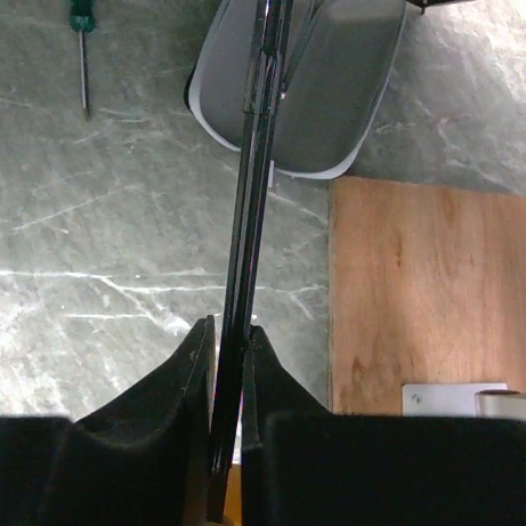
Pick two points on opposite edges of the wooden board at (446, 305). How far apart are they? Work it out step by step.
True size: about 16.8 cm
Edges: (446, 188), (446, 382)
Size in pixels = 382 - 188 = 194 px
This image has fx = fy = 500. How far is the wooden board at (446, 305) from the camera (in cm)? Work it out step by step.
Distance from the camera = focal length * true size / size in pixels = 500 * 16.8 / 194 = 43.3 cm
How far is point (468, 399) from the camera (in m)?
0.41
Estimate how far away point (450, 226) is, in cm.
43.4
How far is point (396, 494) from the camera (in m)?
0.03
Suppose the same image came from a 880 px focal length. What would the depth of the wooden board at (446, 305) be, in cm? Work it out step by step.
Distance from the camera = focal length * true size / size in pixels = 880 * 16.8 / 194 = 76.2 cm
